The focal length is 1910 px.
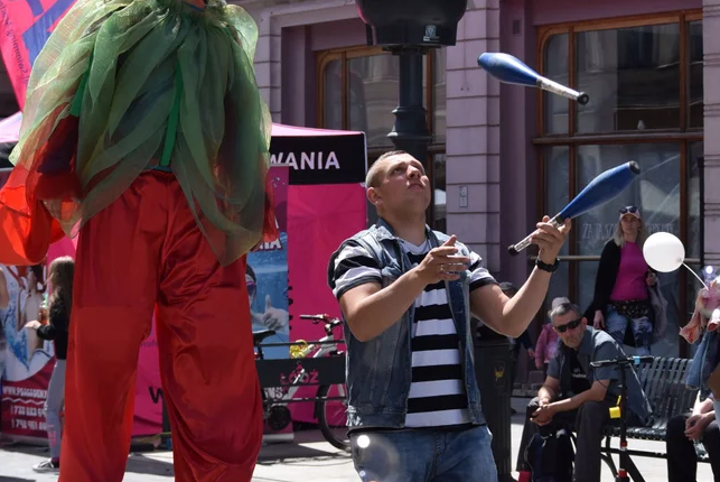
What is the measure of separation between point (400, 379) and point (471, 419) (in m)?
0.25

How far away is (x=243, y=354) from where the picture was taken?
227 inches

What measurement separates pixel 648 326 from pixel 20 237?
10.5 meters

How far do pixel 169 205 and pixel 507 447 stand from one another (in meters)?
6.31

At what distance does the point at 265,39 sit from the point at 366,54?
1390mm

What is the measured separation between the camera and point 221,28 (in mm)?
5939

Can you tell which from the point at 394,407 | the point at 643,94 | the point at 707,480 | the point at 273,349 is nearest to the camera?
the point at 394,407

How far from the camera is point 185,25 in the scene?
19.2ft

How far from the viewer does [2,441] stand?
15.1 meters

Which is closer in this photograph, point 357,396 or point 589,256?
point 357,396

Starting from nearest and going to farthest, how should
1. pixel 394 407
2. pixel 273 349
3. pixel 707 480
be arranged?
pixel 394 407, pixel 707 480, pixel 273 349

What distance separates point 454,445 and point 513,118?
13.5 m

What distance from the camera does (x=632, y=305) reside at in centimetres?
1593

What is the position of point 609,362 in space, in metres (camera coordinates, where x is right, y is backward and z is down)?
(1.39, -10.59, 0.67)

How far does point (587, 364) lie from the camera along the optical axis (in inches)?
425

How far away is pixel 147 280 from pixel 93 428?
1.57 feet

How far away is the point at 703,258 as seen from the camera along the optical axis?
16.6 metres

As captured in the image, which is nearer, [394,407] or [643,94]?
[394,407]

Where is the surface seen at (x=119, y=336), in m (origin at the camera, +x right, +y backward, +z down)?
(-0.72, -5.72, 0.29)

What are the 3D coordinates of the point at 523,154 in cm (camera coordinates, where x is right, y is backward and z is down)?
(160, -1872, -85)

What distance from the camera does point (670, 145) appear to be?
57.0ft

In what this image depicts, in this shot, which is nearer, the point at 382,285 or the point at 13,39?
the point at 382,285

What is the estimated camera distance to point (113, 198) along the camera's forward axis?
18.5ft
